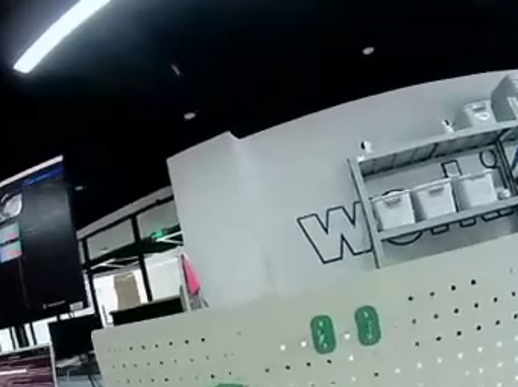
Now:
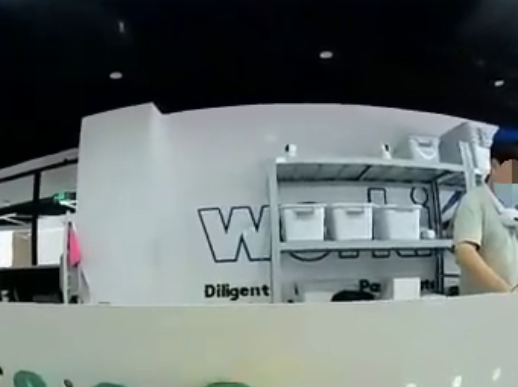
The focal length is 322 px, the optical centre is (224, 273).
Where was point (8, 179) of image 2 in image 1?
[105, 229]
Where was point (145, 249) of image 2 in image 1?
[257, 265]
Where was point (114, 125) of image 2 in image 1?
[199, 159]
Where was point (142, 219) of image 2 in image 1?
[248, 238]
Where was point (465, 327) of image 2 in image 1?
[487, 253]
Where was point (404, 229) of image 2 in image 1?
[482, 195]
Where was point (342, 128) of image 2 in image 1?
[404, 112]
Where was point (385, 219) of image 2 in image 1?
[463, 189]
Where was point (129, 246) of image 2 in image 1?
[243, 265]
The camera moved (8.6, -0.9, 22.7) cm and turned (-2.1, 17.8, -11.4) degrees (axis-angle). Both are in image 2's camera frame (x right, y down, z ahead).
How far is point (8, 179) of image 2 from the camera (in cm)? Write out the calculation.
Same point in image 1: (105, 229)
Lens distortion: too large to triangulate
Depth ≈ 349.4 cm
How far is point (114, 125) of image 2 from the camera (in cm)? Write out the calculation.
Same point in image 1: (199, 159)
Lens distortion: too large to triangulate
Depth ≈ 253.5 cm
